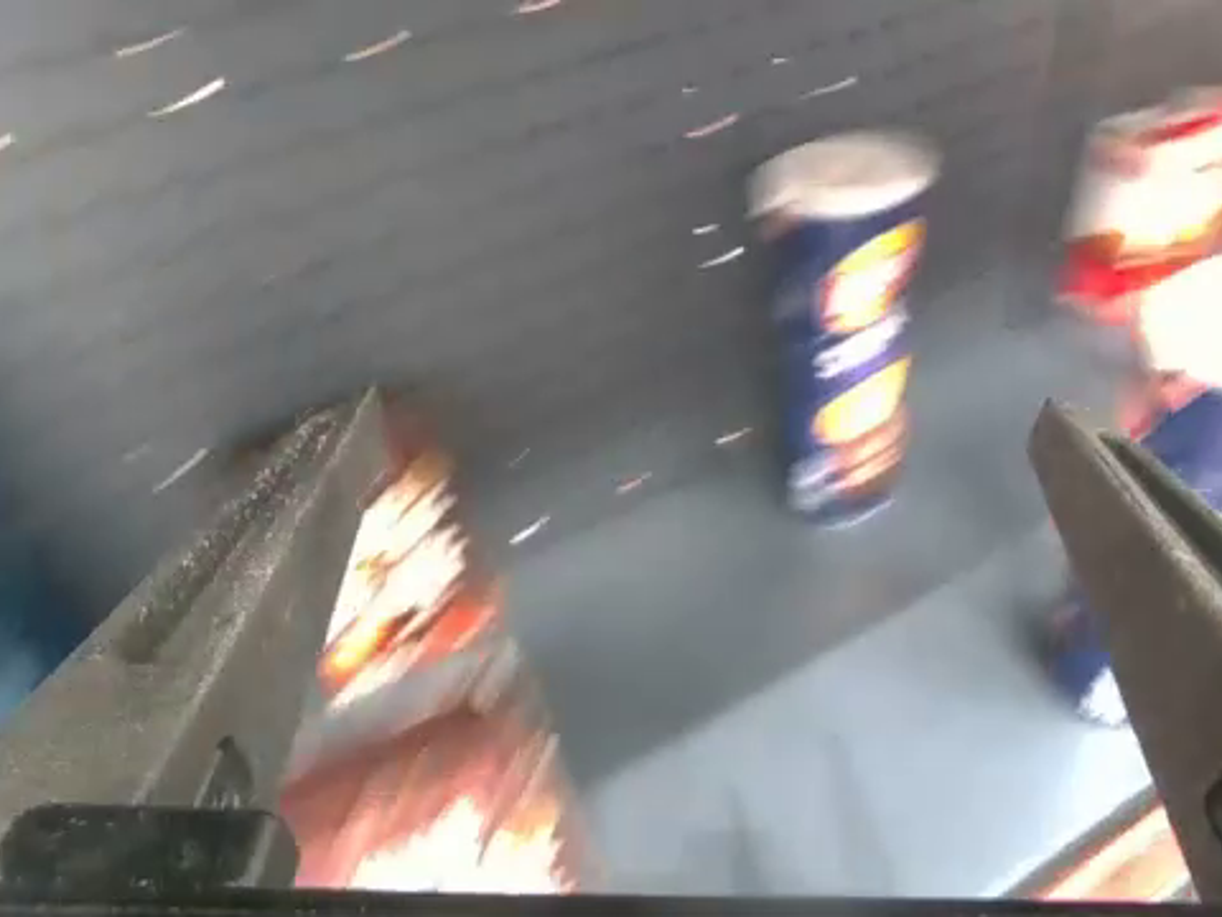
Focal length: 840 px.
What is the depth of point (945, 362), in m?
0.600
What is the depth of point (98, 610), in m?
0.402
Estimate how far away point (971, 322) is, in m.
0.609
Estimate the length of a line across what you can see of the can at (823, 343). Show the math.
True span ≈ 20.8 cm
Endpoints: (804, 516), (848, 134)
Span in pixels = √((848 − 804)² + (516 − 134)²) = 385 px
